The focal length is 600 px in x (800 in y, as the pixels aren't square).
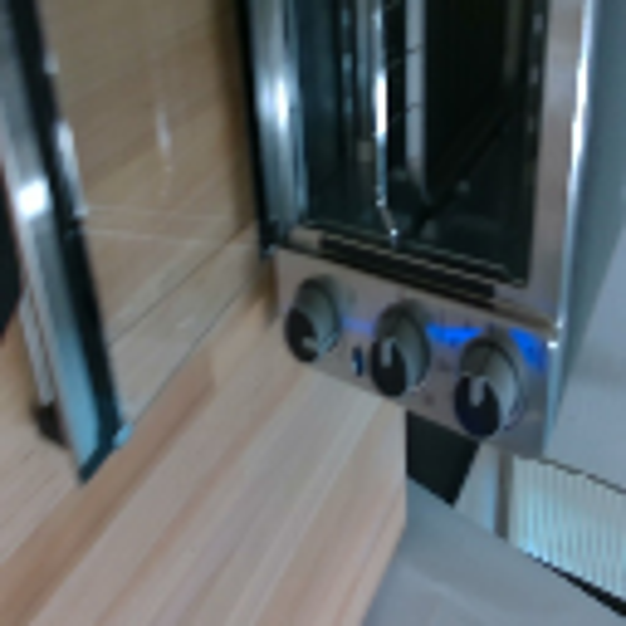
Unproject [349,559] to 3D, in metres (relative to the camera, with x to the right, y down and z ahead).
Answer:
(0.039, 0.202, 0.656)

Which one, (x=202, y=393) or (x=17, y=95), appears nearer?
(x=17, y=95)

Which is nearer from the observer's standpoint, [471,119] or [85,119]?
[85,119]

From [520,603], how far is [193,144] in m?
0.627

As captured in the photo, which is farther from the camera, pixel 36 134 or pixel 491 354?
pixel 491 354

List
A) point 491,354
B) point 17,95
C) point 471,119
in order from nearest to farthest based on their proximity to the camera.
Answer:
point 17,95
point 491,354
point 471,119

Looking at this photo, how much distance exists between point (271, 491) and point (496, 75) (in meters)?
0.329

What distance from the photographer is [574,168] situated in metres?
0.318

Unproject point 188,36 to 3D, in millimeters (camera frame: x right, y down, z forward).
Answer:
(-75, -123, 363)

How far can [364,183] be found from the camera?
45.8cm

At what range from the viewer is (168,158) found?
0.362 meters

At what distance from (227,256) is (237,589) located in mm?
200

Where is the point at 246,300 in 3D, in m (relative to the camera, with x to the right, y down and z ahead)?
(-0.049, -0.006, 0.445)

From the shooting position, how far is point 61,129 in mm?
265

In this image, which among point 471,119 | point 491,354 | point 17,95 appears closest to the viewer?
point 17,95

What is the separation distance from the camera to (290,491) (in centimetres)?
53.5

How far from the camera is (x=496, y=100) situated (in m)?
0.519

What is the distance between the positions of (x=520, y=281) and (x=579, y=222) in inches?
1.54

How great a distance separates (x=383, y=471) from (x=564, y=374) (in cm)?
35.8

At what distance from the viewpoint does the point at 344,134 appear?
47.6 cm

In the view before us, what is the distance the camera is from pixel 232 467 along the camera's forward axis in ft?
1.493

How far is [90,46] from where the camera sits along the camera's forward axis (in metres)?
0.308

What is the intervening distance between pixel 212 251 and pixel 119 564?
157 mm
